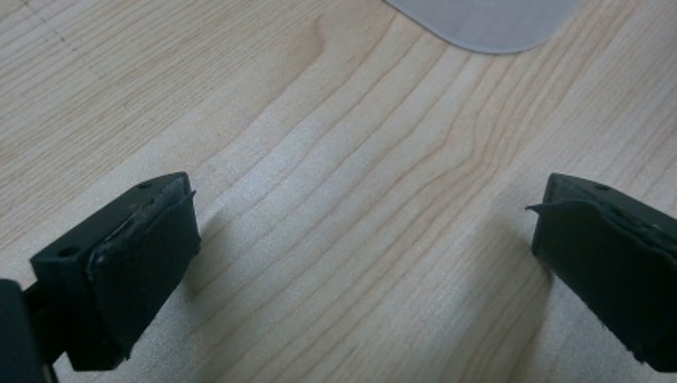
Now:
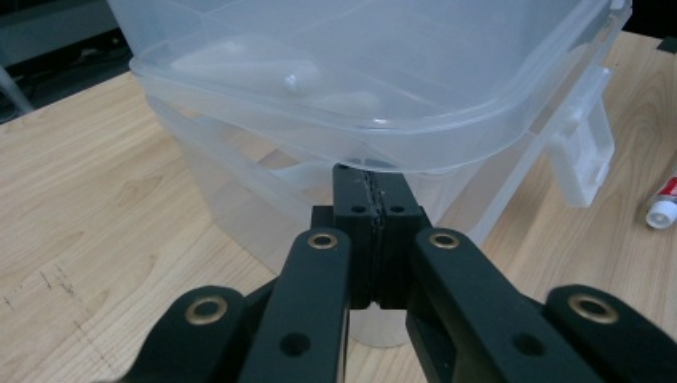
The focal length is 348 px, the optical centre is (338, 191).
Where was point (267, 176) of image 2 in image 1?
out of view
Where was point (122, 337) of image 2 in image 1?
[91, 20]
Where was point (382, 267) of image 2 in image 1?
moved
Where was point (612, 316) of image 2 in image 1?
on the gripper
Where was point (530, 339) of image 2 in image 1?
on the gripper
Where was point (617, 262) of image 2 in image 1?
out of view
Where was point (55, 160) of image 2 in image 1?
out of view
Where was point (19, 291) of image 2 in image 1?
out of view
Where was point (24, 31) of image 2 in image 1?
out of view
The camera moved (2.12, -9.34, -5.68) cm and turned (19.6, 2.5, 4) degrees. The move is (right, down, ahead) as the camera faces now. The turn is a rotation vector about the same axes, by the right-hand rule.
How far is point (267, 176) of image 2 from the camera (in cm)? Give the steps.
Match in image 1: out of view, so can't triangulate
Depth by eye ≈ 14.5 cm
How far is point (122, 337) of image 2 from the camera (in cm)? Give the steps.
Match in image 1: (91, 20)
Lens distortion: small
Without the rotation = (91, 20) rotated by (-19.6, -2.5, -4) degrees = (85, 164)
Shift in y = 164 − 337 = -173 px
Pixels from centre = 164 − 191 = -27 px
Depth = (focal length × move down − pixels from centre × move ahead) / shift = (348 × (-9.34) − (-27) × (-5.68)) / (-173) = (-3250.32 − 153.36) / (-173) = -3403.68 / (-173) = 19.7 cm
